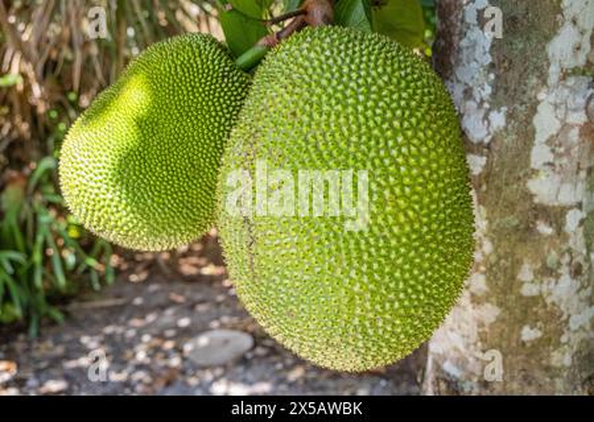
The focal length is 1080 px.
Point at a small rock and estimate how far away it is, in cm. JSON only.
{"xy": [217, 347], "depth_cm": 258.0}
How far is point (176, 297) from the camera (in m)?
2.904
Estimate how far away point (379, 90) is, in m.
1.172
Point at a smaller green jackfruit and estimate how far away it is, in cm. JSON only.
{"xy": [155, 145], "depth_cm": 134.0}
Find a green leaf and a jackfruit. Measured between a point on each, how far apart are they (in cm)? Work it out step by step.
Green leaf: pixel (240, 30), depth ≈ 137.4 cm
Jackfruit: pixel (358, 177), depth ≈ 112.8 cm
Difference in the image plane ≈ 23.8 cm
Depth difference = 137.4 − 112.8 = 24.6 cm
Distance = √(difference in the image plane² + depth difference²) = √(23.8² + 24.6²) = 34.2 cm
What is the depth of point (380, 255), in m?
1.125
